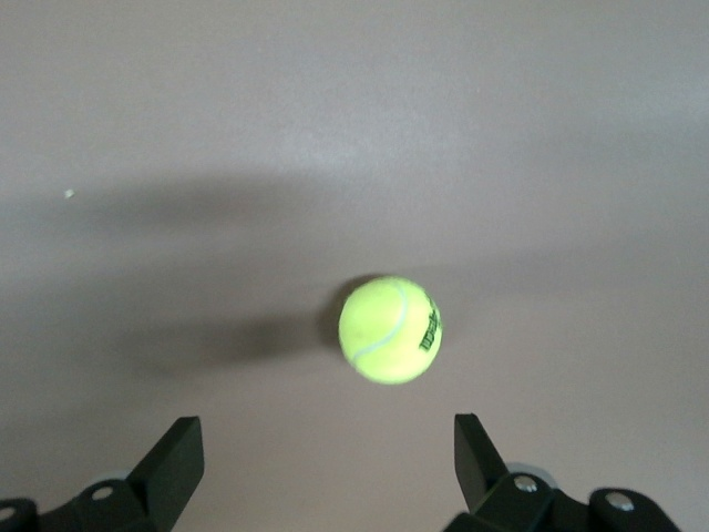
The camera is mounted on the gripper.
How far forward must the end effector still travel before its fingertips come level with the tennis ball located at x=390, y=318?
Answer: I'd say 9.8 centimeters.
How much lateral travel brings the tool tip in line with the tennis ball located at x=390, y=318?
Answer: Close to 3.2 centimeters right.
